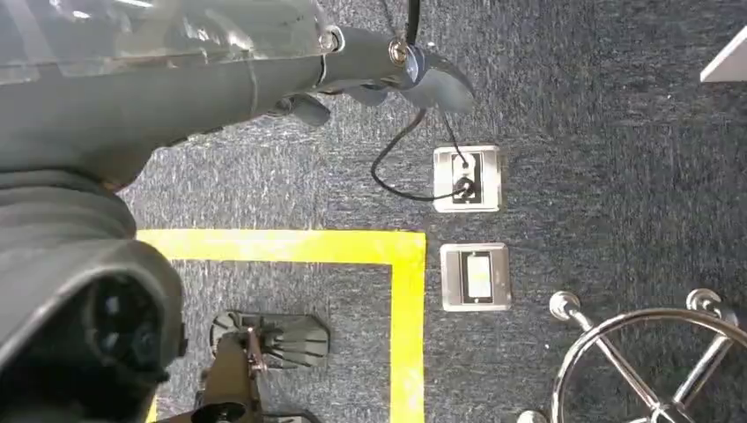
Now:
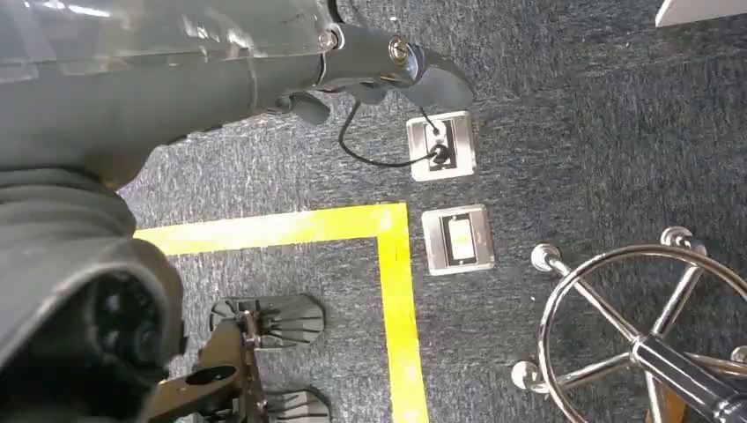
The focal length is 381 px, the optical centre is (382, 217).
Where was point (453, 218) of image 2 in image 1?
[472, 255]
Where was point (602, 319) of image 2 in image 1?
[617, 376]
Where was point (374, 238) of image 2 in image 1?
[389, 266]
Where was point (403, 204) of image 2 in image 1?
[422, 233]
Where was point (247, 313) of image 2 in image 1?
[251, 330]
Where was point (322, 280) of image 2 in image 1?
[331, 303]
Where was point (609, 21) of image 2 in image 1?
[652, 71]
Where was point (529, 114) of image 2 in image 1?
[562, 156]
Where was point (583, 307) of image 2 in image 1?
[599, 362]
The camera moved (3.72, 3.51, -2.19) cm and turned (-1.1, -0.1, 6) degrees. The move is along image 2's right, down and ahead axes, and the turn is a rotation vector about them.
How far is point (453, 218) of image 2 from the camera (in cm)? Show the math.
Match in image 1: (472, 255)
Lens distortion: small
Corrected for the turn = (472, 255) rotated by (1.1, 0.1, -6) degrees = (476, 238)
Shift in x = 476 - 453 = 23 px
Pixels from centre = 476 - 382 = 94 px
Depth = (focal length × move right - pixels from centre × move ahead) / shift = (381 × 3.72 - 94 × (-2.19)) / 23 = (1417.32 - (-205.86)) / 23 = 1623.18 / 23 = 70.6 cm
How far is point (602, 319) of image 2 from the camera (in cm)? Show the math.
Match in image 1: (617, 376)
Lens distortion: small
Corrected for the turn = (617, 376) rotated by (1.1, 0.1, -6) degrees = (631, 342)
Shift in x = 631 - 602 = 29 px
Pixels from centre = 631 - 382 = 249 px
Depth = (focal length × move right - pixels from centre × move ahead) / shift = (381 × 3.72 - 249 × (-2.19)) / 29 = (1417.32 - (-545.31)) / 29 = 1962.63 / 29 = 67.7 cm
